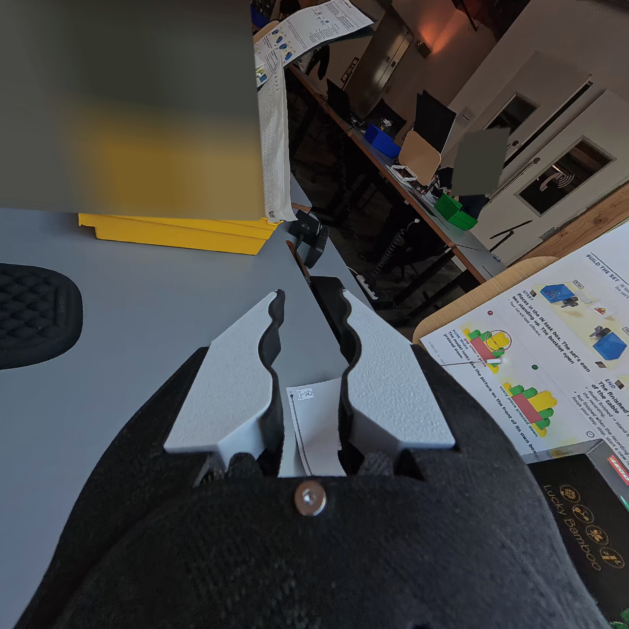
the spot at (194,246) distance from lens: 47 centimetres
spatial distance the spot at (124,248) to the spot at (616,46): 529 centimetres
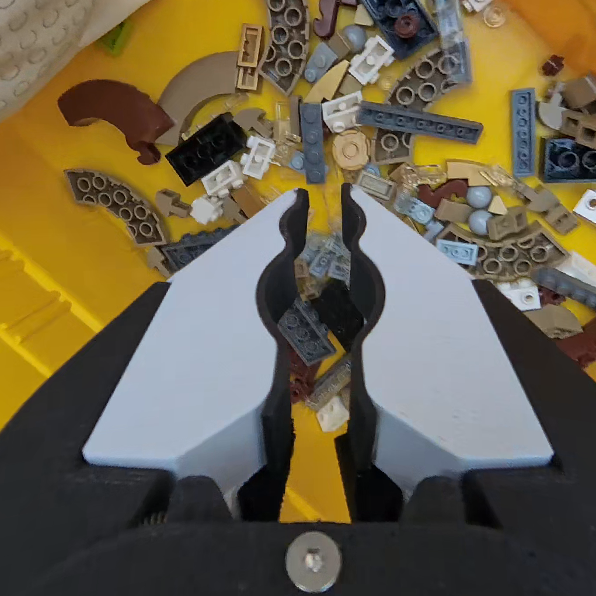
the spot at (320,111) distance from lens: 17 centimetres
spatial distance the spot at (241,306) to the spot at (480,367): 4 centimetres
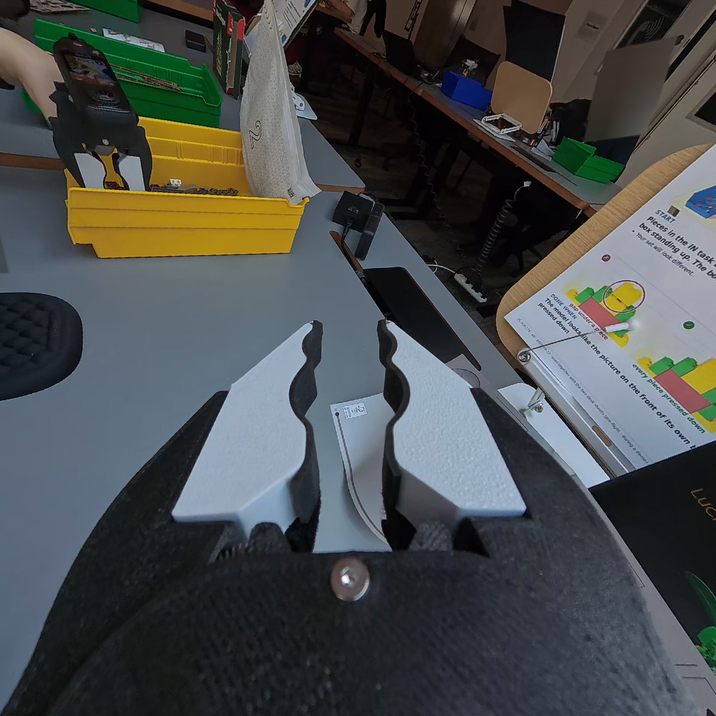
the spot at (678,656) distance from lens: 18 centimetres
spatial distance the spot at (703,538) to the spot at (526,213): 182 centimetres
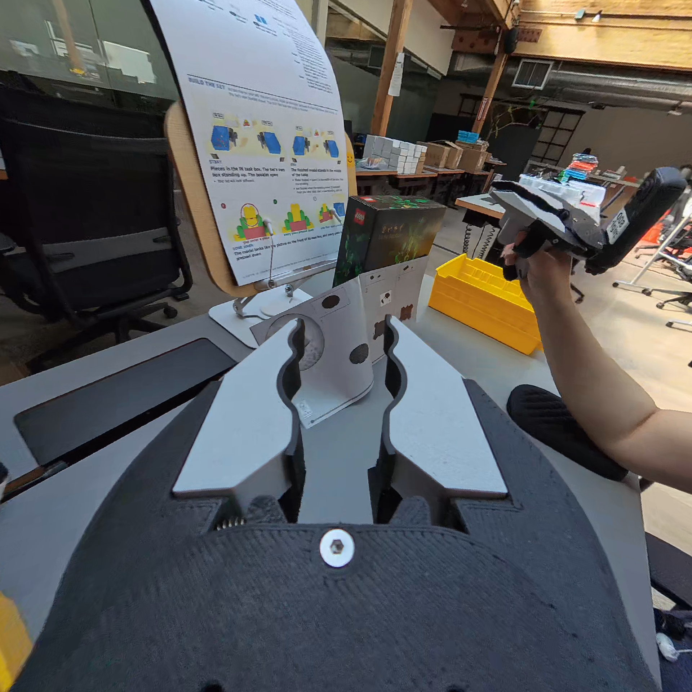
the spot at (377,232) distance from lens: 44 centimetres
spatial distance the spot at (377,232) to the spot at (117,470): 45 centimetres
